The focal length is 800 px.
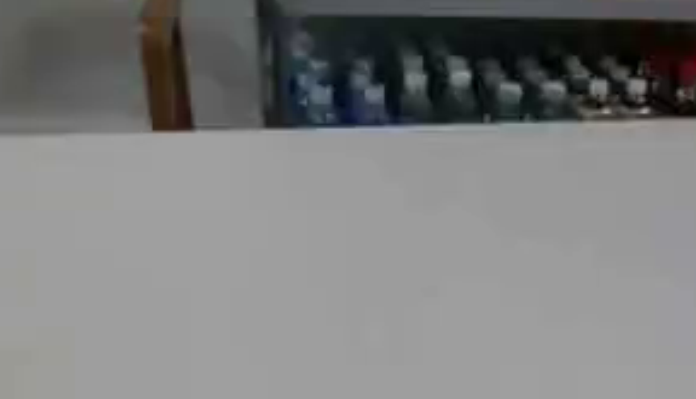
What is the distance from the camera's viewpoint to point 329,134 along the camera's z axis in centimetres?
43.9

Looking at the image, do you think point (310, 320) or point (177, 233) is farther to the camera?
point (177, 233)

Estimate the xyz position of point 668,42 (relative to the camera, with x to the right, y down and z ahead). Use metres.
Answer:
(0.547, -0.270, 1.328)

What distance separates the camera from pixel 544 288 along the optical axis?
0.305 m

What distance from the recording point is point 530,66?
50.99 inches

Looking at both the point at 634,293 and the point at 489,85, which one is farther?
the point at 489,85

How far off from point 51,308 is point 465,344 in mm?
145

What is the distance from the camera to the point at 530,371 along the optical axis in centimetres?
25.8

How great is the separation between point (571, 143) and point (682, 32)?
1.031m

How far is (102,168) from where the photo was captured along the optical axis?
39.6 cm

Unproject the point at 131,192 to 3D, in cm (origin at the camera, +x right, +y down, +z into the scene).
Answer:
(-9.5, -0.2, 37.7)

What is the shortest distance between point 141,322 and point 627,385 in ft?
0.547

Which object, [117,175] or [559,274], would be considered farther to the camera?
[117,175]

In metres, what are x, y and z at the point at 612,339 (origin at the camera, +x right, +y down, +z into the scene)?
(0.095, 0.050, 0.273)

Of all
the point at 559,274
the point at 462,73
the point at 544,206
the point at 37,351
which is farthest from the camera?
the point at 462,73

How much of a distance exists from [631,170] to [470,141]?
0.089 m

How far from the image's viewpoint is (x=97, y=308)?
294mm

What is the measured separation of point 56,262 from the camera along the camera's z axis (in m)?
0.321

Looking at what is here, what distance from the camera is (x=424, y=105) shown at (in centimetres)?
120.5

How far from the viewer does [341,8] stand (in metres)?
1.146

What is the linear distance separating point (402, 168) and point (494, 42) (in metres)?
1.017

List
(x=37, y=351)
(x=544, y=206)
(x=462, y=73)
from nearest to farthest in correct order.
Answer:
(x=37, y=351)
(x=544, y=206)
(x=462, y=73)
